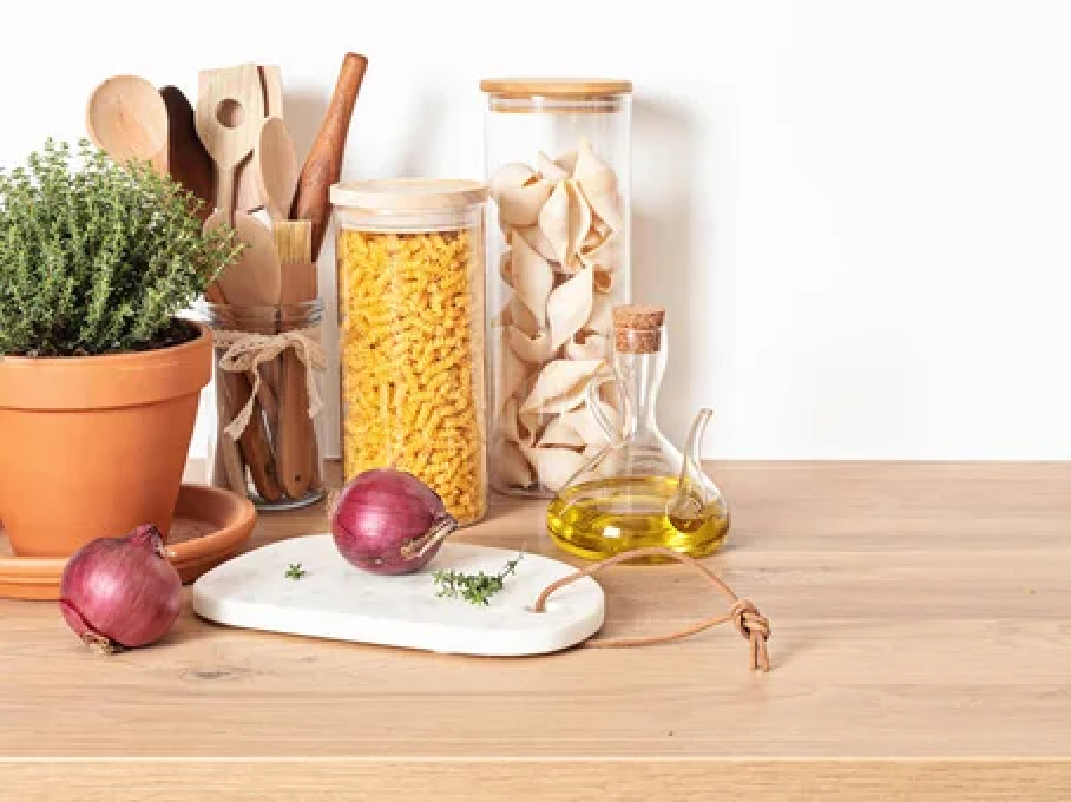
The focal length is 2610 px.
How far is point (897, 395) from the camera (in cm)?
189.0
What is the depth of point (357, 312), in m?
1.705
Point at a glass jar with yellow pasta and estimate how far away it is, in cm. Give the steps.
Pixel: (414, 333)
Endpoints: (402, 180), (458, 520)
Apparent size = sqrt((458 - 402)**2 + (520 - 180)**2) = 345 px
Actual size ~ 22.4 cm
Depth = focal length * actual size / apparent size = 2610 * 22.4 / 345 = 169.5 cm
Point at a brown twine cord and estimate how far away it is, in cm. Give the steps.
Pixel: (734, 612)
Endpoints: (550, 583), (770, 630)
Apparent size = sqrt((770 - 550)**2 + (630 - 583)**2) = 225 px
Actual size ~ 12.8 cm
Depth = focal length * actual size / apparent size = 2610 * 12.8 / 225 = 148.5 cm
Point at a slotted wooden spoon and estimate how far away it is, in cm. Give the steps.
Pixel: (227, 152)
Endpoints: (222, 69), (253, 305)
Apparent size = sqrt((253 - 222)**2 + (305 - 69)**2) = 238 px
Actual size ~ 16.1 cm
Depth = focal length * actual size / apparent size = 2610 * 16.1 / 238 = 176.6 cm
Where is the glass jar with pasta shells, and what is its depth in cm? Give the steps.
Pixel: (553, 267)
Endpoints: (539, 494), (567, 79)
Apparent size = sqrt((567 - 539)**2 + (494 - 79)**2) = 416 px
Actual size ~ 28.2 cm
Depth = focal length * actual size / apparent size = 2610 * 28.2 / 416 = 176.9 cm
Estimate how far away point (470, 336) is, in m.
1.721
